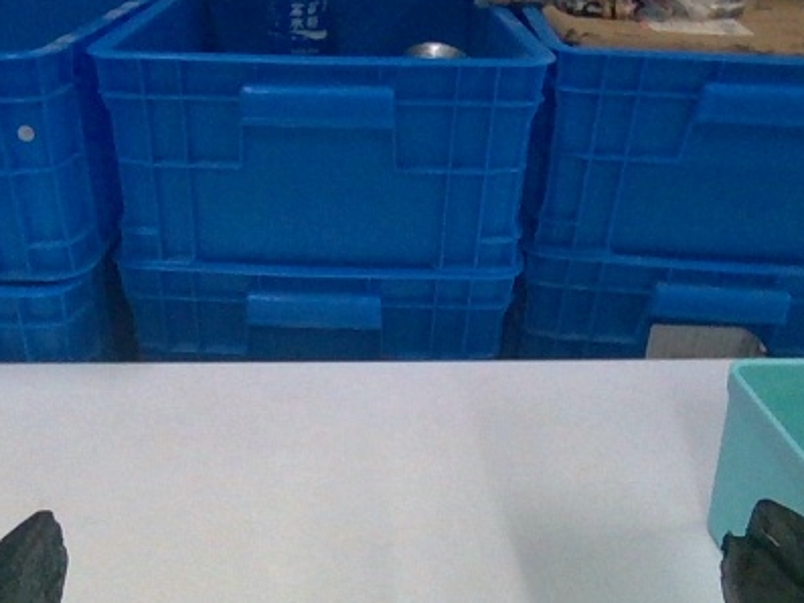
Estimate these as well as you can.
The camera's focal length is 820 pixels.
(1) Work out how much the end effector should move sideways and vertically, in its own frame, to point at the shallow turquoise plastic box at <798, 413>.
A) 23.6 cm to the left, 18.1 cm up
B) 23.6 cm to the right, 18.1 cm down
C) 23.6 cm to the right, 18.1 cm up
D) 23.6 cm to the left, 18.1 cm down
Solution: B)
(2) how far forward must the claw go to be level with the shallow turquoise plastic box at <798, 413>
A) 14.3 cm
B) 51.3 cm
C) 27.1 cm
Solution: C)
